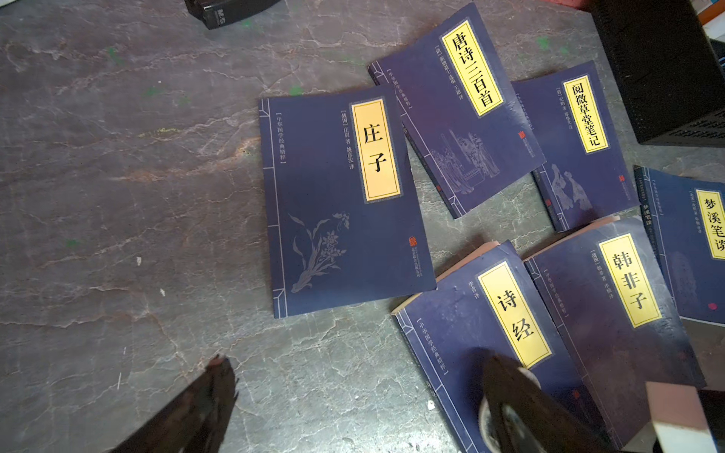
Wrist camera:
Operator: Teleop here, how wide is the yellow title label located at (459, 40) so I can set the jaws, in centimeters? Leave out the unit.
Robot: 3.3
